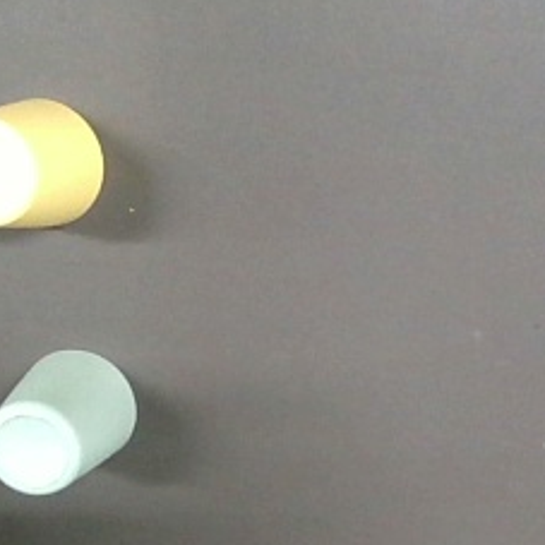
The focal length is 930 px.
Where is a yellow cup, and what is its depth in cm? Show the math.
Location: (20, 166)
Opposite edges: (18, 102), (18, 226)
Size in the image = 226 - 102 = 124 px
Physical size ≈ 6.8 cm
Distance = focal length × physical size / size in the image = 930 × 6.8 / 124 = 51.0 cm
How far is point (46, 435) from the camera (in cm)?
51.7
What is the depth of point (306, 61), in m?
0.537
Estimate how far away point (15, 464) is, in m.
0.522
